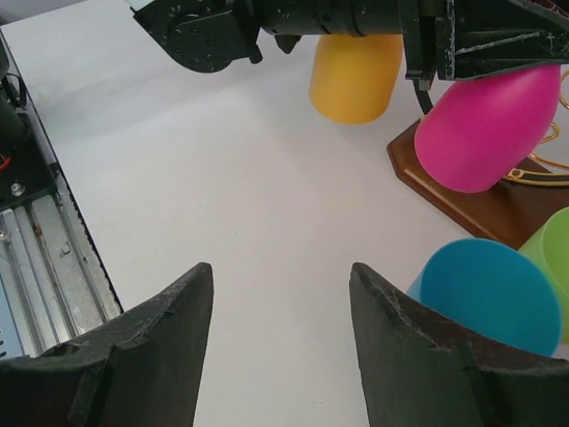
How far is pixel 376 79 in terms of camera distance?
0.351m

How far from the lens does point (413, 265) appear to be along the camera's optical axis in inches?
16.55

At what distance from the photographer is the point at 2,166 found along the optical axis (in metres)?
0.455

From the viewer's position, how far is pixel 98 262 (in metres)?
0.413

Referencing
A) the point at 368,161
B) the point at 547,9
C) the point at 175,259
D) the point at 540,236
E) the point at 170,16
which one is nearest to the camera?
the point at 547,9

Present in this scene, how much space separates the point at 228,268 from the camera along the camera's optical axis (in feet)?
1.352

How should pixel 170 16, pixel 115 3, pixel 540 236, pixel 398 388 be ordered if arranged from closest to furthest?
pixel 398 388 → pixel 540 236 → pixel 170 16 → pixel 115 3

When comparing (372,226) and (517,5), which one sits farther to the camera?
(372,226)

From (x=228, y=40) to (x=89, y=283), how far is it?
0.894 ft

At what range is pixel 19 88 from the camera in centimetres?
52.9

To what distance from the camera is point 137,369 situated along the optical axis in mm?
70

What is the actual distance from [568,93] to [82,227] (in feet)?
2.147

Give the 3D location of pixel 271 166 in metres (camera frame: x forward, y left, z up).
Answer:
(0.482, 0.016, 0.055)

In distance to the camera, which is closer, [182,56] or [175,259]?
[182,56]

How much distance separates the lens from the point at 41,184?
1.469 feet

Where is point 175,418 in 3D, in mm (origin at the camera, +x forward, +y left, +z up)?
(94, 26, -49)

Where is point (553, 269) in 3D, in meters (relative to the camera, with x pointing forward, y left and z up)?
(0.295, -0.199, -0.042)

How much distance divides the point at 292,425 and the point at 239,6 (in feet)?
1.073

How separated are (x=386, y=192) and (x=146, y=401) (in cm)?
42.2

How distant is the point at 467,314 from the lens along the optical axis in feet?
0.947

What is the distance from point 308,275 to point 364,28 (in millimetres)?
239

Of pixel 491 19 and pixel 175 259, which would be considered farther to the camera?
pixel 175 259
